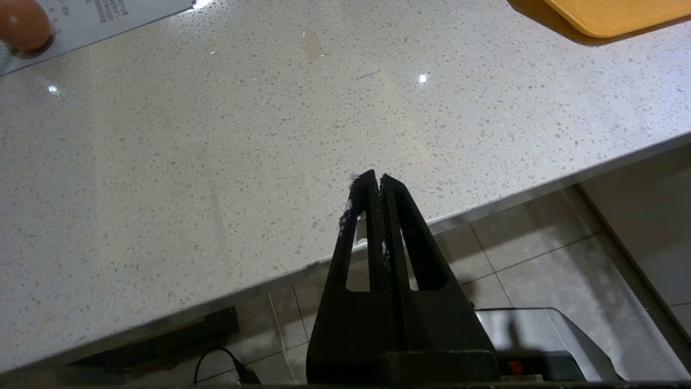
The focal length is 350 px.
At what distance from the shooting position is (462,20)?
1.149ft

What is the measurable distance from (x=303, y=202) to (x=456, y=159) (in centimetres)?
12.6

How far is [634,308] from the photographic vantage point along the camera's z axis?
1043 millimetres

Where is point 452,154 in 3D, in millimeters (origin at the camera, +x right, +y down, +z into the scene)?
(87, -34, 286)

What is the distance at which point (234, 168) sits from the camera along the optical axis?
28.5 centimetres

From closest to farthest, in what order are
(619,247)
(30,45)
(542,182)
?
1. (542,182)
2. (30,45)
3. (619,247)

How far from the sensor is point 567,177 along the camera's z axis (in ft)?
0.916

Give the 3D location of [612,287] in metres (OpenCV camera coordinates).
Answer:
(0.821, 0.277, 1.071)

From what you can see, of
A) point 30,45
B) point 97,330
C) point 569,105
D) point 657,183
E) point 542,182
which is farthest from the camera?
point 657,183

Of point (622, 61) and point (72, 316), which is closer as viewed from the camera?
point (72, 316)

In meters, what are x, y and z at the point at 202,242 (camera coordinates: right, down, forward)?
(-0.105, 0.033, 0.260)

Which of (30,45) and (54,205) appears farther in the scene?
(30,45)

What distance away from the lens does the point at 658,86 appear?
311mm

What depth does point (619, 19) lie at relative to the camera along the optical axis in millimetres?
343

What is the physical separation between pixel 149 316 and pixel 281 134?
0.546 feet

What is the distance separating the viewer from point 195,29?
35.1 centimetres

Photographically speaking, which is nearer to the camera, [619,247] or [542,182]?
[542,182]

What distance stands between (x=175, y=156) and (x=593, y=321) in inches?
47.68

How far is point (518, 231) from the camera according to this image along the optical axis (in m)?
1.154

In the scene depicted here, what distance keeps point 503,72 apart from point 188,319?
13.22 inches

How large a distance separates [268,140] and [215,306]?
13.6 cm

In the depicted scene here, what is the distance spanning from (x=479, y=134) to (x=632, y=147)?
0.408 feet

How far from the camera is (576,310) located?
3.426 feet
